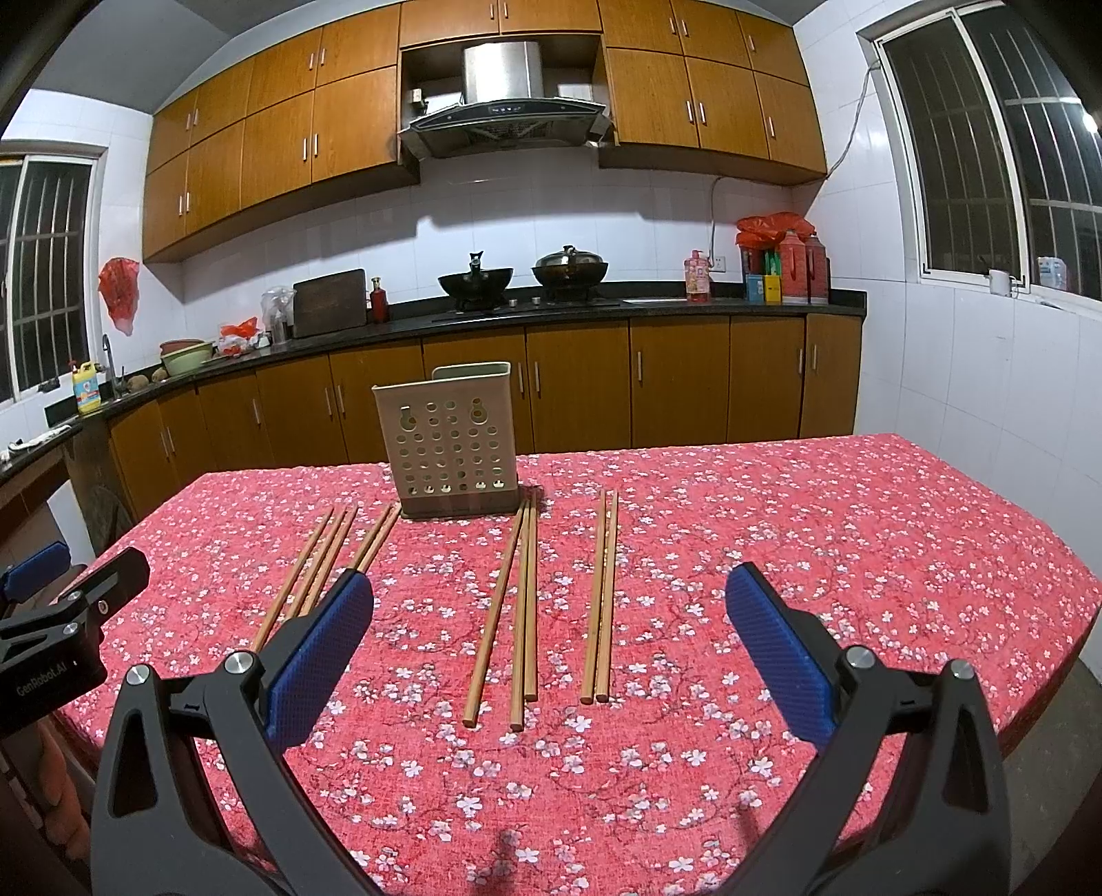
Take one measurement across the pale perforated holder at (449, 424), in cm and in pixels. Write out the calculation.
Real span ≈ 12.6 cm
Edges: (386, 446), (513, 436)
Span in the image = sqrt((513 - 386)^2 + (446 - 436)^2) = 127 px
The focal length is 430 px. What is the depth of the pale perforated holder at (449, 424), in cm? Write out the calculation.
Distance from the camera = focal length * real span / span in the image = 430 * 12.6 / 127 = 42.7 cm
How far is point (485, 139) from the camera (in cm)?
150.9
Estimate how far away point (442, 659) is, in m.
0.246
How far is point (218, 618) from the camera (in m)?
0.259
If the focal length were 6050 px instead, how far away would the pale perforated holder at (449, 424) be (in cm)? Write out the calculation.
Distance from the camera = focal length * real span / span in the image = 6050 * 12.6 / 127 = 600.2 cm
